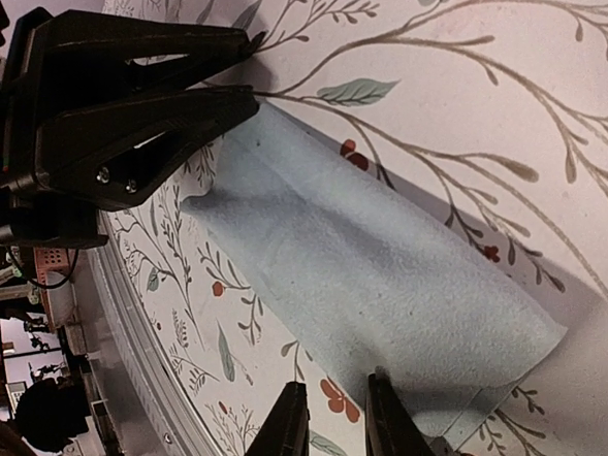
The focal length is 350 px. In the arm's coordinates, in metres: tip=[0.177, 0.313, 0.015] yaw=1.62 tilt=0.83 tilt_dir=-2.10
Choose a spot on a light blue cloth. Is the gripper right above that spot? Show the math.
Light blue cloth: at (368, 279)
Spot straight below the gripper: (355, 383)
Gap right in the picture ≈ 0.007 m
Gap up in the picture ≈ 0.035 m
Picture right, in the arm's axes = (cos(yaw), sin(yaw)) = (cos(1.62), sin(1.62)) = (-0.049, 0.999)
Picture up, in the arm's axes = (-sin(yaw), cos(yaw)) = (-0.999, -0.049)
Move = gap right · picture right + gap up · picture up = 0.007 · (-0.049, 0.999) + 0.035 · (-0.999, -0.049) = (-0.035, 0.005) m
New position = tip + move = (0.177, 0.313) + (-0.035, 0.005) = (0.142, 0.318) m
Distance to move = √((-0.035)² + 0.005²) = 0.035 m
Lined up (within 0.02 m)? 0.035 ≥ 0.02, so no
